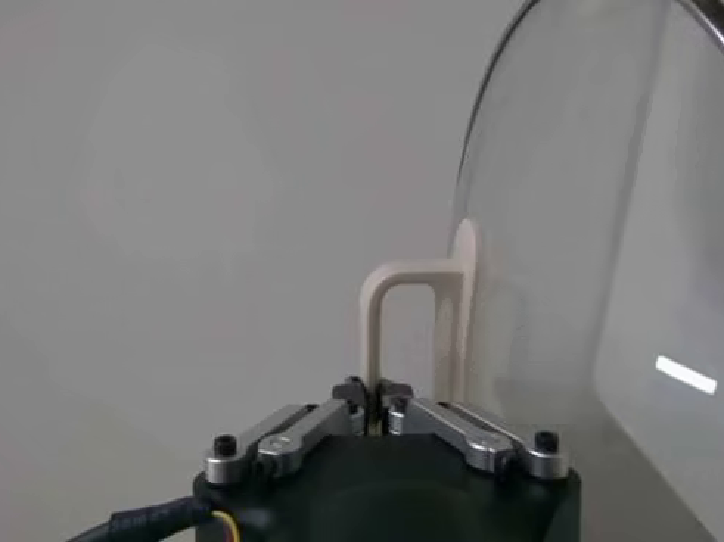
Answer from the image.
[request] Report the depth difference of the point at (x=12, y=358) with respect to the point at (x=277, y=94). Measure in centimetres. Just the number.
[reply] 9.9
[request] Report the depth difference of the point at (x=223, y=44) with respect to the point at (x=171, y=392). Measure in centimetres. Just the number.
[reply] -11.3
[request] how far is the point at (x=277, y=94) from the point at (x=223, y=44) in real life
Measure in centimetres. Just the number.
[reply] 7.9
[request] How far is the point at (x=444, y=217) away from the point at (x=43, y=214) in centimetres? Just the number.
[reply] 48.8
